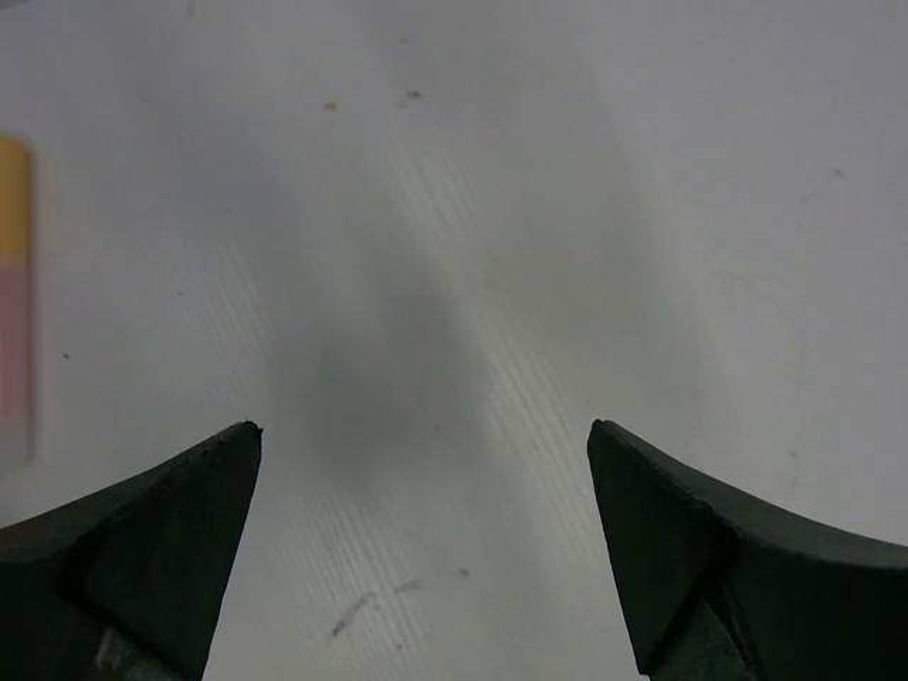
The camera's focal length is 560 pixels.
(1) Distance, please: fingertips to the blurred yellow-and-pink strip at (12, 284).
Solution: ~0.170 m
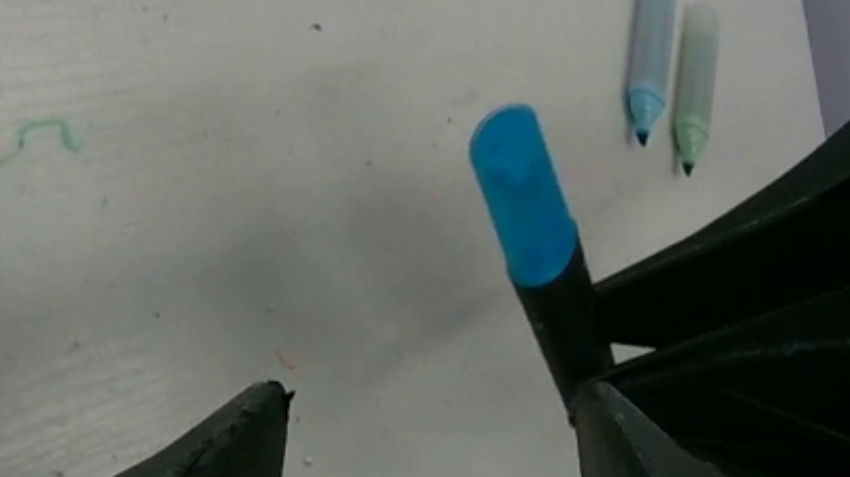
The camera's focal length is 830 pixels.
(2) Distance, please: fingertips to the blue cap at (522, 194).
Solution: ~0.046 m
